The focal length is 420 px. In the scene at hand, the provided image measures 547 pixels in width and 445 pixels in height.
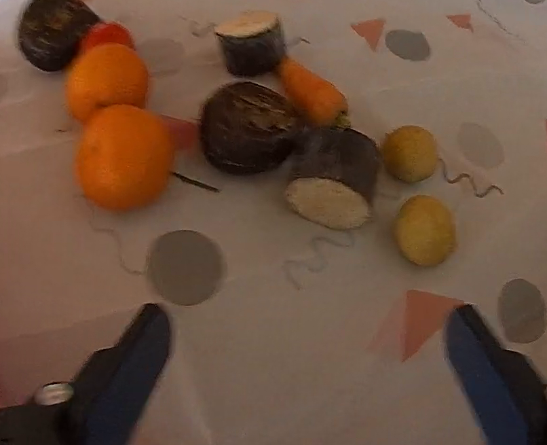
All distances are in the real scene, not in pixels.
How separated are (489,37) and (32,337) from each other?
325 millimetres

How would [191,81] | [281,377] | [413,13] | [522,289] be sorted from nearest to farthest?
[281,377] → [522,289] → [191,81] → [413,13]

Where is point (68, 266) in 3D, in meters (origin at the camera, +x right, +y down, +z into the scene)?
(-0.082, 0.018, 0.151)

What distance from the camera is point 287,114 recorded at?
0.574 ft

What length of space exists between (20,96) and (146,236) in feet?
0.37

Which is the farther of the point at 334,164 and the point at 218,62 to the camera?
the point at 218,62

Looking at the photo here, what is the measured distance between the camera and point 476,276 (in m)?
0.17

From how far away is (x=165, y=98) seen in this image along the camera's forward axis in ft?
0.64

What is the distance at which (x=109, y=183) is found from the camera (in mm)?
143

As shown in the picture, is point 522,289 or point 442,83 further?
point 442,83

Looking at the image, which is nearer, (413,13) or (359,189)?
(359,189)

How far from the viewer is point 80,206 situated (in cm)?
16.3

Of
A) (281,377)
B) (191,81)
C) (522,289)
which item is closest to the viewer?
(281,377)

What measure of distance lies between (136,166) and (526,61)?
0.27 m

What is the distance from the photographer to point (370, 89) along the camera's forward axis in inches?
8.29

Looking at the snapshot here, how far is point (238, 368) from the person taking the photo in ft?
0.47

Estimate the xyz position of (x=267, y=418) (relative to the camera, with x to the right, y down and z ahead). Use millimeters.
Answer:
(-3, 69, 134)

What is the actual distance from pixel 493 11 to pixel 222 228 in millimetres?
277

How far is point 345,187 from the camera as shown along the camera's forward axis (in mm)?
147

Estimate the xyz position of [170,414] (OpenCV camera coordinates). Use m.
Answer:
(-0.037, 0.067, 0.131)

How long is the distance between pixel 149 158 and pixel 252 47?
0.08m

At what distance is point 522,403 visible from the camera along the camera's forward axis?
0.216ft

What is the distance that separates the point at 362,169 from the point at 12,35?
222mm
